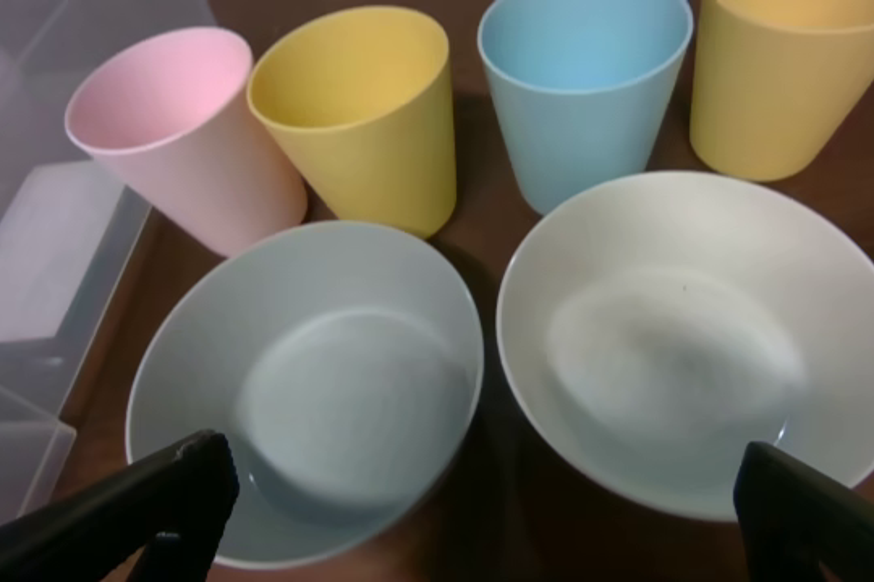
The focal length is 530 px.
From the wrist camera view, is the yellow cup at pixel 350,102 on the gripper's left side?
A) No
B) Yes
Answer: B
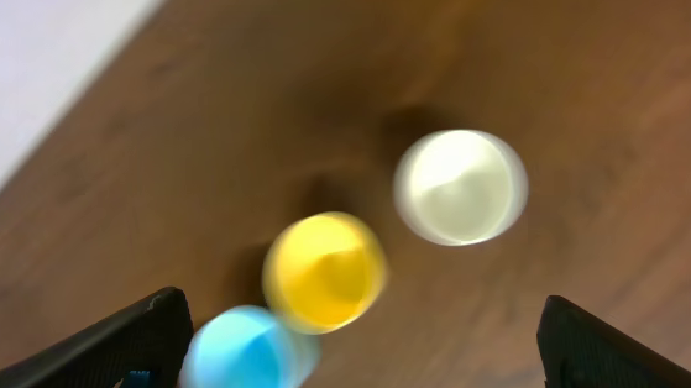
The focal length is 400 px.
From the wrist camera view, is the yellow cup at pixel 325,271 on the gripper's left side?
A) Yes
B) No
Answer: A
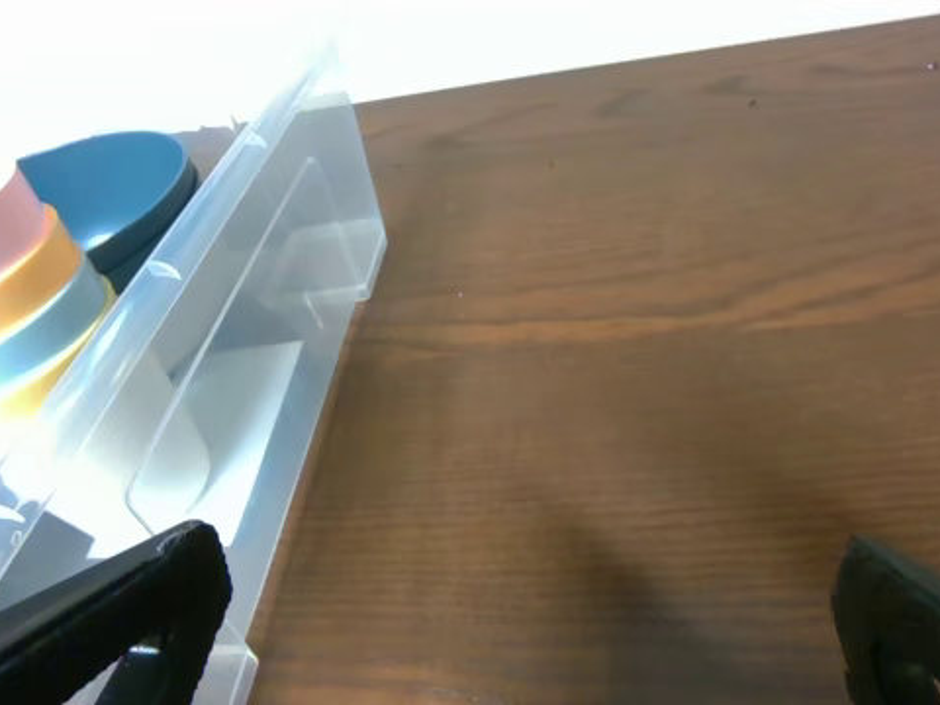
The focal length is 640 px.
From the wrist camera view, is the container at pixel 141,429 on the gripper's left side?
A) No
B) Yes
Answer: B
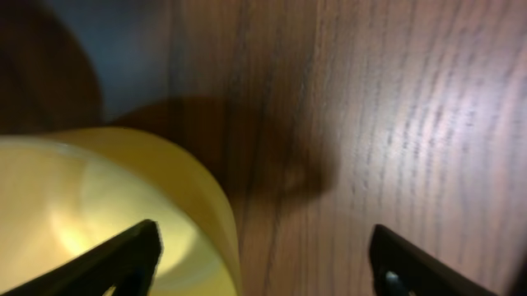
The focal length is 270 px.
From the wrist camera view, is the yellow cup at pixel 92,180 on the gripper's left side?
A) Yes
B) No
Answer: A
